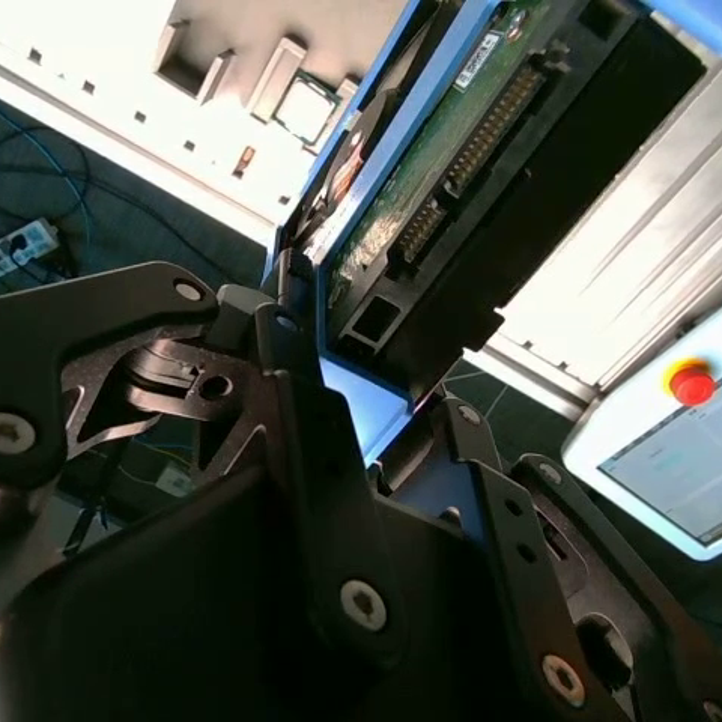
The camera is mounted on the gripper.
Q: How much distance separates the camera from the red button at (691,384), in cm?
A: 45.5 cm
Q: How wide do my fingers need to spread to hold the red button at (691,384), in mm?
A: 32 mm
